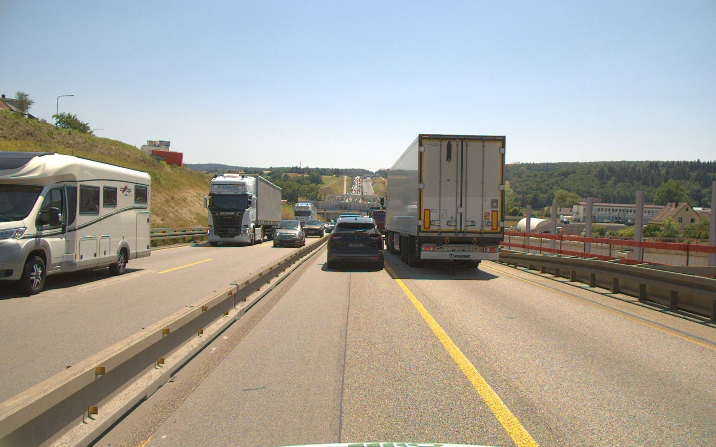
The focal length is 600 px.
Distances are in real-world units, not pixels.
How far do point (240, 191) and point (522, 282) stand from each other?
22359 millimetres

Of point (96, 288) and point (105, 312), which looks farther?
point (96, 288)

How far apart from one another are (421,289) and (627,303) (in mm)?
4261

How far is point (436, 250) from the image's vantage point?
17.6 meters

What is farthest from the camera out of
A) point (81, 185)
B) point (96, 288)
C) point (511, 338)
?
point (81, 185)

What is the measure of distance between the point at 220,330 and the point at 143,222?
415 inches

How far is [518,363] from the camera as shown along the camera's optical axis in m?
6.58

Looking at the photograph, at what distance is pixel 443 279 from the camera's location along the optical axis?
1599 centimetres

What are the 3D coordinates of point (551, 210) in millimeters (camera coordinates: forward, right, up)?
(33514, 10456, 491)

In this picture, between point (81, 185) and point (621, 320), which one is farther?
point (81, 185)

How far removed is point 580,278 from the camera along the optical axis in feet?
54.5

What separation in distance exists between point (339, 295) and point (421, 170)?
638 cm

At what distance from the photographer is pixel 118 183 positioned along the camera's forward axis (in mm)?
15261

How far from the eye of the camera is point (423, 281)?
15485mm

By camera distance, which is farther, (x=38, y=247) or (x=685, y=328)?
(x=38, y=247)

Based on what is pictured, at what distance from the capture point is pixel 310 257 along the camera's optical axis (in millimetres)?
24263

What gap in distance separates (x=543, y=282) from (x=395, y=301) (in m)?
5.78

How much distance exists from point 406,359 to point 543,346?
1.91m

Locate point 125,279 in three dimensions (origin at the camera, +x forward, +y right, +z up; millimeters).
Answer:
(14591, -5775, -1370)

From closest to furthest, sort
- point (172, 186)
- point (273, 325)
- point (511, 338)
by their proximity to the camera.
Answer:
1. point (511, 338)
2. point (273, 325)
3. point (172, 186)

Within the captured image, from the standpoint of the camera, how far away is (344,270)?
728 inches

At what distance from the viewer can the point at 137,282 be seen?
13.9m

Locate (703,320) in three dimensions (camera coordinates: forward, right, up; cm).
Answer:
(978, 552, -156)
